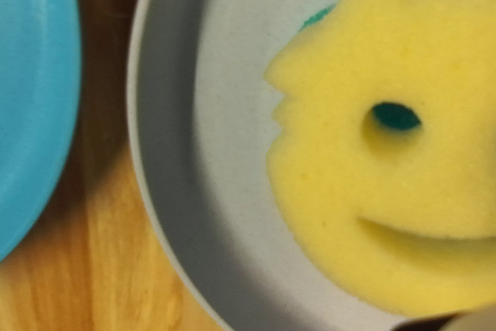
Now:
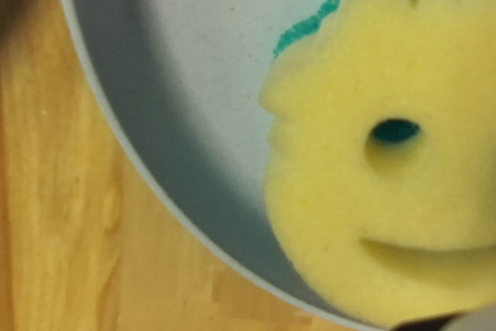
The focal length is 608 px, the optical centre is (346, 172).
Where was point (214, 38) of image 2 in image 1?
[254, 190]
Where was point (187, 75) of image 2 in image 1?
[233, 218]
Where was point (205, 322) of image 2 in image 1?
out of view
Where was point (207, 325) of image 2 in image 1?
out of view
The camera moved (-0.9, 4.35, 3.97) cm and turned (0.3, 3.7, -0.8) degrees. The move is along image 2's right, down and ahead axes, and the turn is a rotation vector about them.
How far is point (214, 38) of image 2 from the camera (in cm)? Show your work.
Same point in image 1: (254, 190)
Lens distortion: small
Corrected for the turn = (254, 190) rotated by (-0.3, -3.7, 0.8) degrees = (213, 192)
Parallax in y = 192 - 38 = 154 px
Pixels from centre = 192 - 172 = 20 px
Depth = (focal length * move down - pixels from centre * move ahead) / parallax = (608 * 4.35 - 20 * 3.97) / 154 = (2644.8 - 79.4) / 154 = 2565.4 / 154 = 16.7 cm
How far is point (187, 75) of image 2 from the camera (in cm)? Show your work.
Same point in image 1: (233, 218)
Lens distortion: small
Corrected for the turn = (233, 218) rotated by (-0.3, -3.7, 0.8) degrees = (191, 220)
Parallax in y = 220 - 75 = 145 px
Pixels from centre = 220 - 172 = 48 px
Depth = (focal length * move down - pixels from centre * move ahead) / parallax = (608 * 4.35 - 48 * 3.97) / 145 = (2644.8 - 190.56) / 145 = 2454.24 / 145 = 16.9 cm
